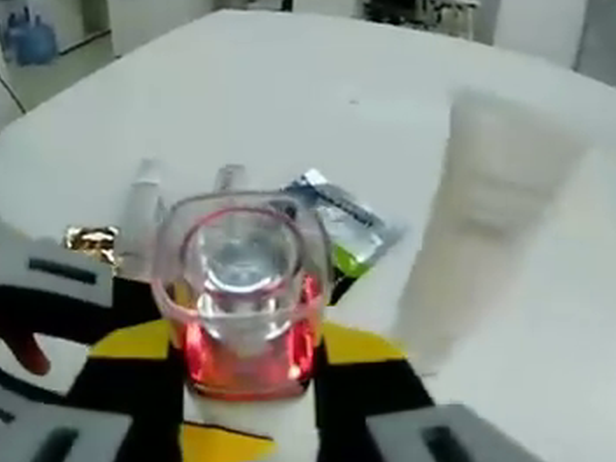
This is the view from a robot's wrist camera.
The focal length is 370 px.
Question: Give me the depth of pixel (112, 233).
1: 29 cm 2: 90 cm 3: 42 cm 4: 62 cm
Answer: 1

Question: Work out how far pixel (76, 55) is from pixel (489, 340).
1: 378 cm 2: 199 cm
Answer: 1

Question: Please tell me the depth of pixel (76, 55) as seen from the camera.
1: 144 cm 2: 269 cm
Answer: 2

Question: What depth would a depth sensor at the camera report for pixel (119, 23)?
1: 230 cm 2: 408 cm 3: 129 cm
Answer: 1

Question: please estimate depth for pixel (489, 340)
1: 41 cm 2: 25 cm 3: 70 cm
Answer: 2

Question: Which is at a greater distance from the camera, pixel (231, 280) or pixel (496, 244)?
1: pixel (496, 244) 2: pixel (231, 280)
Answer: 1

